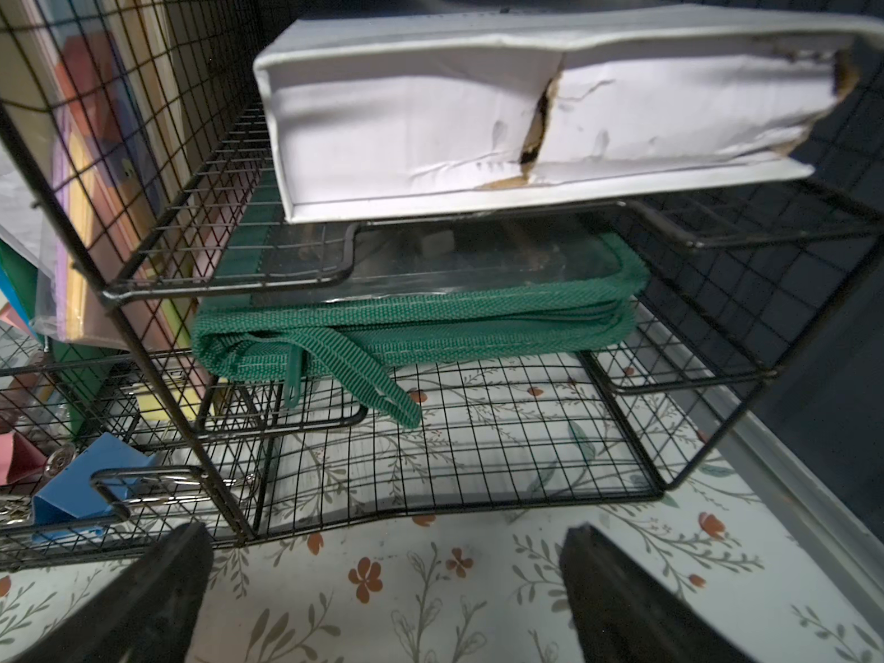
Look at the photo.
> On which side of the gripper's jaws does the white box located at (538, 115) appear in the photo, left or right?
Right
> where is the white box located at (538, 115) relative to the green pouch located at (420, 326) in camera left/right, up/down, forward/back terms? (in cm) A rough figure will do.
3 centimetres right, 6 centimetres up, 3 centimetres back
